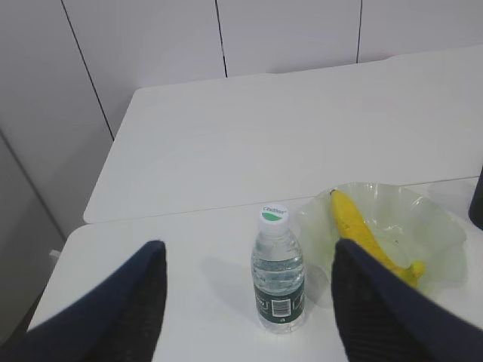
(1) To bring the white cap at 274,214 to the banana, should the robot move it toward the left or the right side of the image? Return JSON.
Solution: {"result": "right"}
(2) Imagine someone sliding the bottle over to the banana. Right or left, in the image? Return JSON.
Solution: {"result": "right"}
